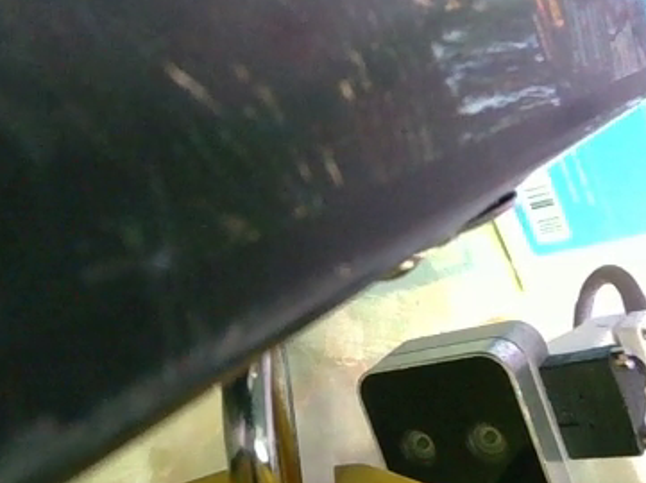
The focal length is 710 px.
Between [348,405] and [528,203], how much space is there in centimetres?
23.4

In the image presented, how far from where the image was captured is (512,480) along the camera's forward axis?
158 millimetres

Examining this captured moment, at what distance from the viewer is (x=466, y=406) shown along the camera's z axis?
160 millimetres

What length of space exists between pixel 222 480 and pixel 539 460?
9.5cm

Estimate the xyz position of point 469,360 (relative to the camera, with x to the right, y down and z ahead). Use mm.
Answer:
(32, 26, 157)

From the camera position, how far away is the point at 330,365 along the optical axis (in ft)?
0.748

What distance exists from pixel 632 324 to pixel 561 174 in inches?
9.73

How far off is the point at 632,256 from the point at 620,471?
0.940ft

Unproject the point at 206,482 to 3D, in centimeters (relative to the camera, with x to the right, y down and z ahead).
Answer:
(-1.4, 2.9, 8.3)

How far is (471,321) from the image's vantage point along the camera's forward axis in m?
0.366

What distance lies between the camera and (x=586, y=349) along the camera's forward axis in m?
0.162

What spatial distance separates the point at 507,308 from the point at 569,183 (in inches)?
3.25

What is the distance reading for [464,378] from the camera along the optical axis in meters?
0.159

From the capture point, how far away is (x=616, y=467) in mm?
163

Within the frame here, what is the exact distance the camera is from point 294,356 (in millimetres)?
211

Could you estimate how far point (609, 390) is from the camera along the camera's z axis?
15.4cm

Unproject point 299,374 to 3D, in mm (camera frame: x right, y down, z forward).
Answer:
(-7, 40, 211)
